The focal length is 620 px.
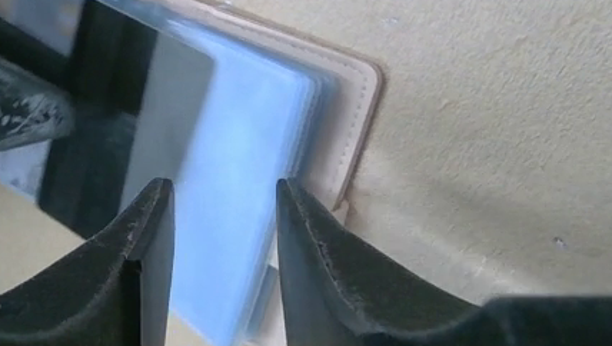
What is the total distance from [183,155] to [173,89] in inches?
0.83

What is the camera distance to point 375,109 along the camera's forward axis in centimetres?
17.8

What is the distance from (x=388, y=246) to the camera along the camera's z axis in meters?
0.186

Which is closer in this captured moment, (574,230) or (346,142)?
(574,230)

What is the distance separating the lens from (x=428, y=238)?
180mm

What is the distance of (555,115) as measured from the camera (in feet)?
0.519

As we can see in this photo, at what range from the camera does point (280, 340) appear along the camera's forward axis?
0.689 ft

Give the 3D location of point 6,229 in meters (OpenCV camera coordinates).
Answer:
(-0.135, 0.026, 0.268)

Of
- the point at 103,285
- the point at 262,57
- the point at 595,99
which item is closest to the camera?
the point at 103,285

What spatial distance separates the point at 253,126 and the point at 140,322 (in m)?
0.099

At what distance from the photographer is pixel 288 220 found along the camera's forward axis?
12.1 centimetres

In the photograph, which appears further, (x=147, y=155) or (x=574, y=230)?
(x=147, y=155)

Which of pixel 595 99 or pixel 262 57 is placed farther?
pixel 262 57

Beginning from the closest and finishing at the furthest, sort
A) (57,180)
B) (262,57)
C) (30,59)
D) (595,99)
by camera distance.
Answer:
1. (595,99)
2. (262,57)
3. (30,59)
4. (57,180)

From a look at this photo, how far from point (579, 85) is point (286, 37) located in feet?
0.260

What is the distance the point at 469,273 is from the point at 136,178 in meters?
0.108

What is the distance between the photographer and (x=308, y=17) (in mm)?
181

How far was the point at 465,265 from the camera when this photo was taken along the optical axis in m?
0.177

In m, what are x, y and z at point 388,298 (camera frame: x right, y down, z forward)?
(0.010, 0.015, 0.080)

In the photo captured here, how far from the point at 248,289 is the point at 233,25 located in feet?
0.273

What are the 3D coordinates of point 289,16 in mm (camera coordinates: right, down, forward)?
(-5, -47, 183)

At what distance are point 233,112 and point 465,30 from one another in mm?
68

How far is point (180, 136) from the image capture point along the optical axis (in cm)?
19.4
